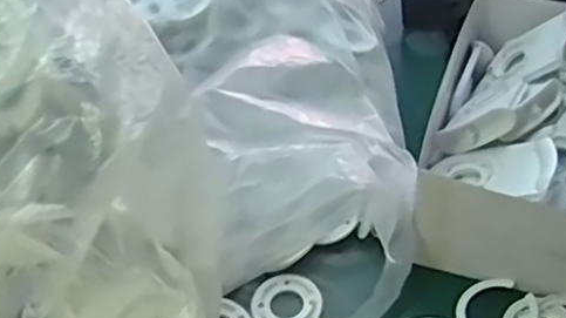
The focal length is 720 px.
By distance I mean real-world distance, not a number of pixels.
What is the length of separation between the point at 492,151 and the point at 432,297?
10.6cm

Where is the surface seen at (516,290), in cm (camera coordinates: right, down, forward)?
(15.3, 8.7, 46.0)

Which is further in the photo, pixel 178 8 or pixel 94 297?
pixel 178 8

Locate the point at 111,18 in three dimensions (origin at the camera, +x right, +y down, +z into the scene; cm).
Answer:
(-9.0, -7.5, 40.3)

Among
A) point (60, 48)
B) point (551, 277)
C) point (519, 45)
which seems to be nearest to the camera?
point (60, 48)

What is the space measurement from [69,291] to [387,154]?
0.208m

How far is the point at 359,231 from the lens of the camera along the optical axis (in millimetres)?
498

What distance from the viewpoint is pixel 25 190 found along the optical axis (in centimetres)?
40.6

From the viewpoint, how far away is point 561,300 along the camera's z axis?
44.7cm

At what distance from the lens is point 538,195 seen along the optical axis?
40.9 centimetres

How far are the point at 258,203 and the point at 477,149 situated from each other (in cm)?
15.1

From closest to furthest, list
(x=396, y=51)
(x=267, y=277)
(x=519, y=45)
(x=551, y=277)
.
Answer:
(x=551, y=277) < (x=267, y=277) < (x=519, y=45) < (x=396, y=51)

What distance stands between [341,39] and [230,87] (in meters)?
0.112

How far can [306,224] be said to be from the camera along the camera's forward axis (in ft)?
1.424

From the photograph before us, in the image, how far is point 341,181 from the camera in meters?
0.417

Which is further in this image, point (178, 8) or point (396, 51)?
point (396, 51)

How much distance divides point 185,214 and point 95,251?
6.7 centimetres

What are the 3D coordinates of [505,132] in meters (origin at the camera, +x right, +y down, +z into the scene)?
(0.144, -0.017, 0.451)

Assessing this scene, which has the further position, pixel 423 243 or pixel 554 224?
pixel 423 243

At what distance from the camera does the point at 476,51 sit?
1.814 feet

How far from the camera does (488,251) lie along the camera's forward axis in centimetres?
45.0

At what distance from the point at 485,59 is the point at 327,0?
133 millimetres

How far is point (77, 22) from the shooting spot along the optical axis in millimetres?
385
